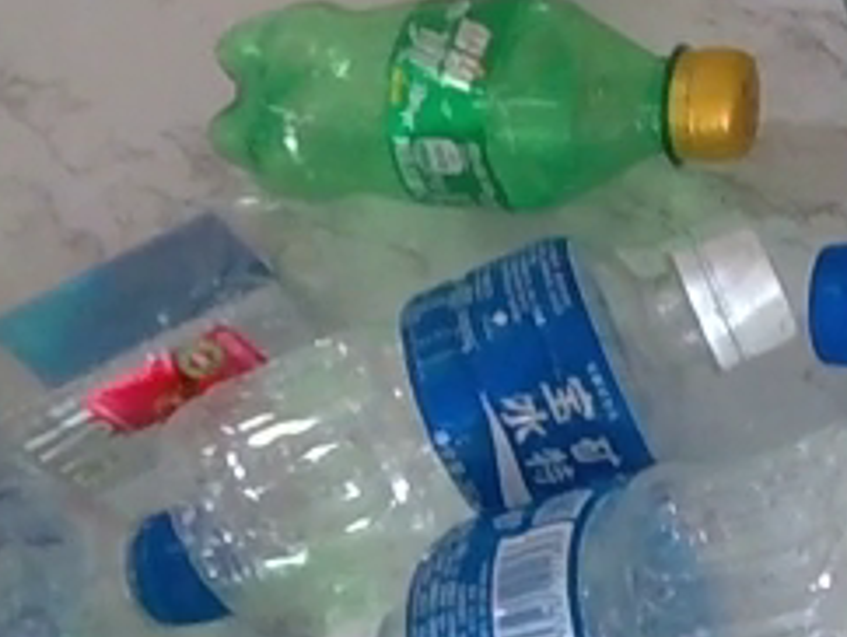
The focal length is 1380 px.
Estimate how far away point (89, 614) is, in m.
0.377
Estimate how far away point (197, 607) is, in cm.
36.8
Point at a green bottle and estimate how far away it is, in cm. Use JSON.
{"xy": [505, 99], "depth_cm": 36.9}
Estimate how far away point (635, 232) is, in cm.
39.5
